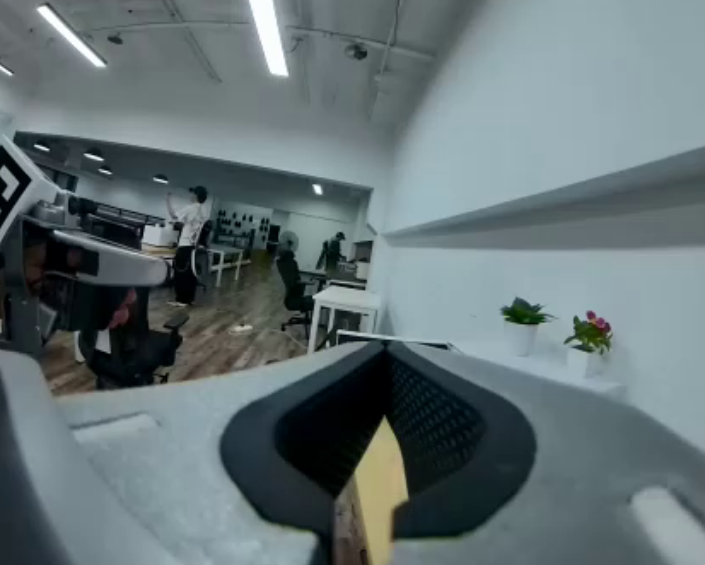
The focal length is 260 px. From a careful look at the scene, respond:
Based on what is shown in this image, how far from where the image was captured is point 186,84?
2.906 metres

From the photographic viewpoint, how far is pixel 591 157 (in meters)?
0.410

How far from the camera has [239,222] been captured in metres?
5.231

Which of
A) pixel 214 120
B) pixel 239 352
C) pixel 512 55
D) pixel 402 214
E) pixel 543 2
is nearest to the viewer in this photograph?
pixel 543 2

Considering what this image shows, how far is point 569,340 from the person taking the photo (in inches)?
21.47

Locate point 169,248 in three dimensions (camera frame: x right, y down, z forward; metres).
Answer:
(-2.672, -0.374, 3.463)

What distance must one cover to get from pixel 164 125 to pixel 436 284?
423.0cm

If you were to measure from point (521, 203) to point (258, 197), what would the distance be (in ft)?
16.717

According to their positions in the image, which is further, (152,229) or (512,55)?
(152,229)

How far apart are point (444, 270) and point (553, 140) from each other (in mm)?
1168

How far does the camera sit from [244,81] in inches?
111.75

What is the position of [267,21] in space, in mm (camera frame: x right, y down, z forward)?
(-775, -1960, 1358)

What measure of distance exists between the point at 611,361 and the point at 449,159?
1.251 metres

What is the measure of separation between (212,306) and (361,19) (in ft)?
13.218

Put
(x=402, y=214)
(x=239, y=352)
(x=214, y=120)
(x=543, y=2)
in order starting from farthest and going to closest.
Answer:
(x=214, y=120) > (x=239, y=352) > (x=402, y=214) > (x=543, y=2)

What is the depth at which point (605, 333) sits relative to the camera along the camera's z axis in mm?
477

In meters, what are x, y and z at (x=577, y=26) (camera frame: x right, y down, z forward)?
(0.636, -0.701, 0.327)

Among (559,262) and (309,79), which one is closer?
(559,262)

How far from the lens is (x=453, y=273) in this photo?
4.990ft

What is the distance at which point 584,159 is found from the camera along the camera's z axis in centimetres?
43.2

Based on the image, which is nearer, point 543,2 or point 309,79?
point 543,2

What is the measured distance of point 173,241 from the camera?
355.3 cm

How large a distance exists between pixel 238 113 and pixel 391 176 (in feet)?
7.874
